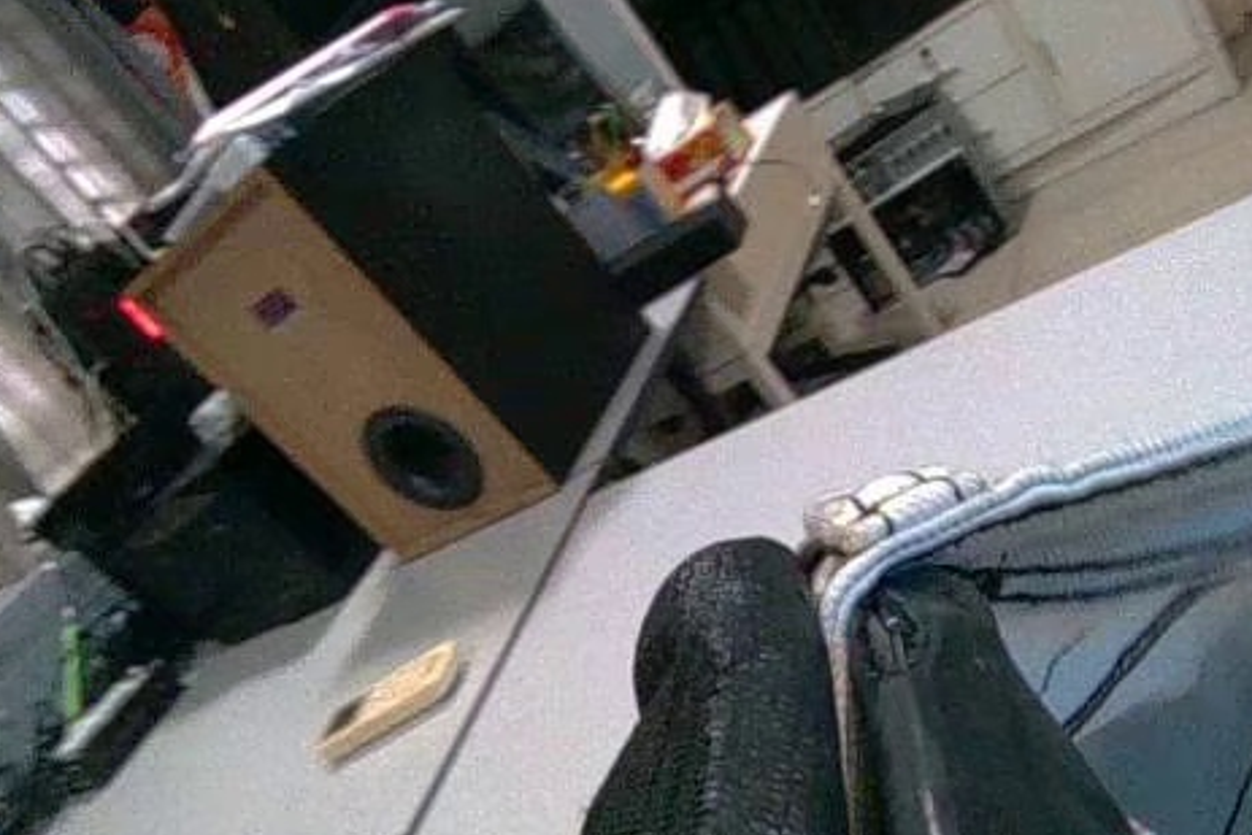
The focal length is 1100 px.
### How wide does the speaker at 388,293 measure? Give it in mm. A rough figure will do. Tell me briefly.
Looks like 326 mm.

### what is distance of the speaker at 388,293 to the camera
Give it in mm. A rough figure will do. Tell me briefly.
Roughly 826 mm.

